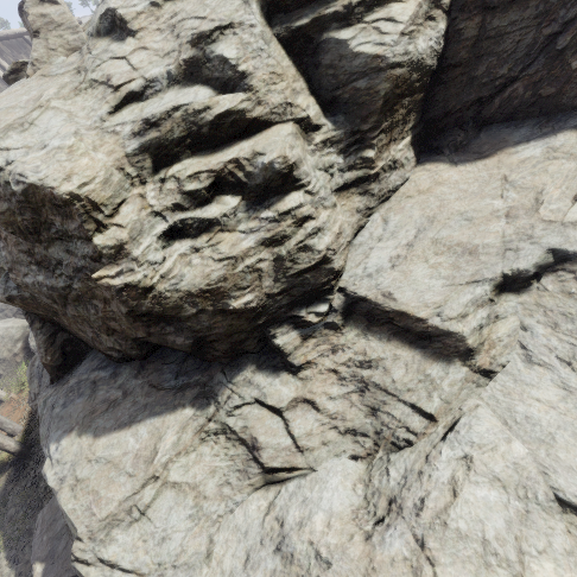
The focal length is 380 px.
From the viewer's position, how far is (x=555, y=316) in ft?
13.3

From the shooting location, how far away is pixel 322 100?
4483 mm

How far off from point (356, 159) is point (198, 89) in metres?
1.90

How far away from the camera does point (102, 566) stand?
431 cm

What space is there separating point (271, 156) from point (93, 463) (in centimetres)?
448

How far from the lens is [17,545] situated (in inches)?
363

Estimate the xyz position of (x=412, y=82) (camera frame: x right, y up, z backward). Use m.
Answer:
(1.36, 2.30, -4.47)

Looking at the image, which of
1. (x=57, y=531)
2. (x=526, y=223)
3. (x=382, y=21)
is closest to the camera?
(x=382, y=21)

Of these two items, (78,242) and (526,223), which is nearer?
(78,242)

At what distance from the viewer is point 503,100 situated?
5.24 meters

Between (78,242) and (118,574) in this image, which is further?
(118,574)

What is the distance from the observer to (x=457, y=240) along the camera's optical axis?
4.52 metres

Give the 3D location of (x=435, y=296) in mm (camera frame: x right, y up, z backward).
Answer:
(1568, -92, -4287)

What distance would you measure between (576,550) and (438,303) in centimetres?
227

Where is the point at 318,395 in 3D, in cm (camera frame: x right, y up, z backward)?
(35, -131, -462)

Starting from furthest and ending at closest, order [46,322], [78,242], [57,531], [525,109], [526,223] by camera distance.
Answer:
[57,531] > [46,322] > [525,109] > [526,223] > [78,242]

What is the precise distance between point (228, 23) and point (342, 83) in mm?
1332

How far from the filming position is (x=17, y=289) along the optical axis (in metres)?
4.80

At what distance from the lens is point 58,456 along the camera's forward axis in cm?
502

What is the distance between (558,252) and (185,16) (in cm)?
451

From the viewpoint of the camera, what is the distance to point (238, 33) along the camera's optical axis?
3826 millimetres

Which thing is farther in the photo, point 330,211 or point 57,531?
point 57,531

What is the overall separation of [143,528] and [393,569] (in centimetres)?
299
